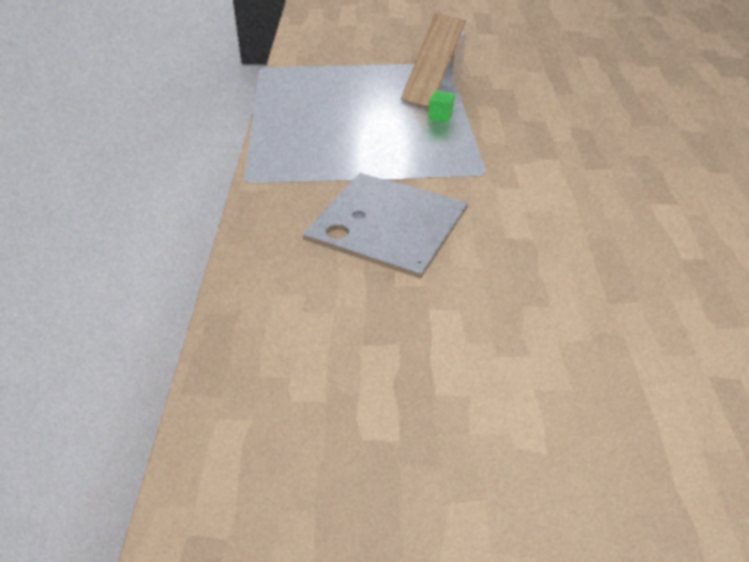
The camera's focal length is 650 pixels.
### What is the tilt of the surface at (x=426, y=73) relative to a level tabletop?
43 deg.

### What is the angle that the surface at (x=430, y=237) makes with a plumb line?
90 deg.

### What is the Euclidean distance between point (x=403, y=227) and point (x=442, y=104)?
29 cm.

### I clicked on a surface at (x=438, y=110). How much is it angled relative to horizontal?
89 deg.

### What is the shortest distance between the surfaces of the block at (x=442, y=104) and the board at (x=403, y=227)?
19 cm.

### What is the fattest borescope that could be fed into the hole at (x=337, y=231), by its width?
3 cm.

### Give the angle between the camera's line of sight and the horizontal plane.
43 deg.

